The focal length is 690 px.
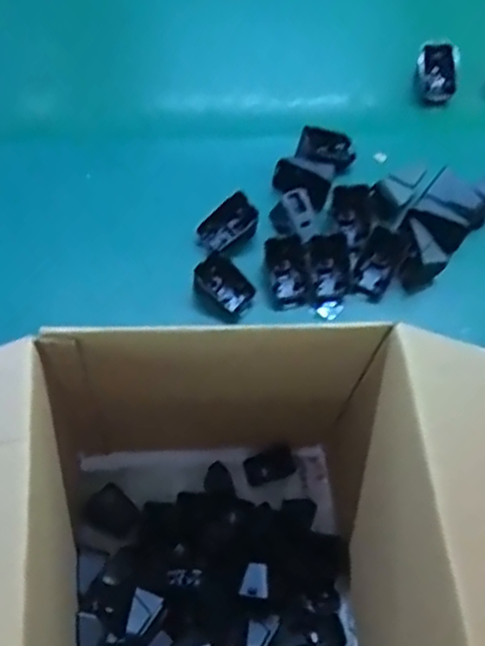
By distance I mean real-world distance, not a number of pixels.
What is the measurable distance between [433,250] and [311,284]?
0.134 metres

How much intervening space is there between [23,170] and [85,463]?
0.678 meters

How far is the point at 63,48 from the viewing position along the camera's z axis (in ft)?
4.215

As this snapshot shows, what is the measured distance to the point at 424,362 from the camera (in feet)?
2.244

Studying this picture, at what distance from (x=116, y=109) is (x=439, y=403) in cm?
97.3

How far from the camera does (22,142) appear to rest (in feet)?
4.369

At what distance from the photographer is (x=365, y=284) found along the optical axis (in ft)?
2.699

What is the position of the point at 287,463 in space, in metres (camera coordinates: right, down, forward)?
(0.059, 0.202, 0.952)

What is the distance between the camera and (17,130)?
1.322 metres

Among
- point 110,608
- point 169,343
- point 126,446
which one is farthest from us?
point 126,446

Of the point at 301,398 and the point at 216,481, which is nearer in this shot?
the point at 301,398

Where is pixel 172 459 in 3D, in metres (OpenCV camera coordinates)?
(-0.099, 0.195, 0.934)

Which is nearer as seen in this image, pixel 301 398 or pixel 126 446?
pixel 301 398

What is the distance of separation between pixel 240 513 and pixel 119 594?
206 millimetres

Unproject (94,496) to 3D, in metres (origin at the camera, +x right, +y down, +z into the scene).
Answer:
(-0.204, 0.243, 0.903)

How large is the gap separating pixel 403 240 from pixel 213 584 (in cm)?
47.1

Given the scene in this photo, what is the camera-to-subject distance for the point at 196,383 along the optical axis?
2.572 feet

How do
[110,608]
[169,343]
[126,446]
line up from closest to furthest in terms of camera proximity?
[169,343] → [110,608] → [126,446]

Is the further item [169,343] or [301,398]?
[301,398]

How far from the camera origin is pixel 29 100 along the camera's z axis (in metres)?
1.298

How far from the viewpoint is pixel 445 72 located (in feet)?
3.185

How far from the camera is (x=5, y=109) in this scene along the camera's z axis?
129.8 centimetres

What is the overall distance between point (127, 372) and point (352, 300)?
0.271 m
